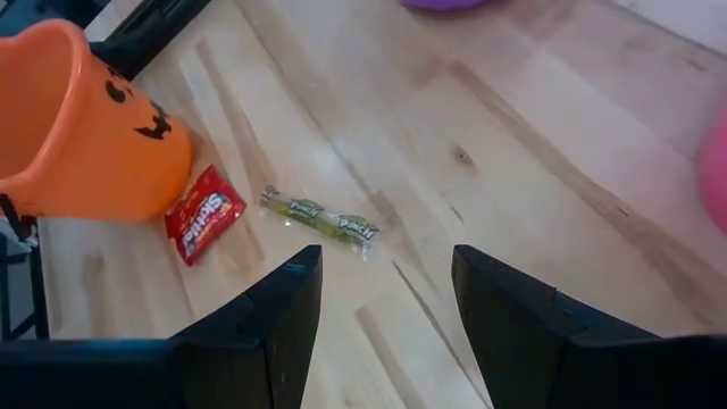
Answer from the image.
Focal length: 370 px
**Question:** If I'm looking through this camera, how far away is pixel (634, 150)?
**Answer:** about 21.8 cm

**Question:** Quick one: depth of the green stick candy @ (320, 219)?
**Answer:** about 29.2 cm

**Question:** dist pixel (78, 301) to the green stick candy @ (320, 219)?
**Answer:** about 29.9 cm

**Question:** How far is pixel (109, 22) from me, looking through this camera?
**Answer:** about 52.6 cm

**Question:** Check whether the distance from the camera to pixel (161, 173) exceeds 60 cm.
**Answer:** no

**Question:** Measure how far pixel (109, 22) and pixel (661, 276) are from each other.
**Answer:** about 68.7 cm

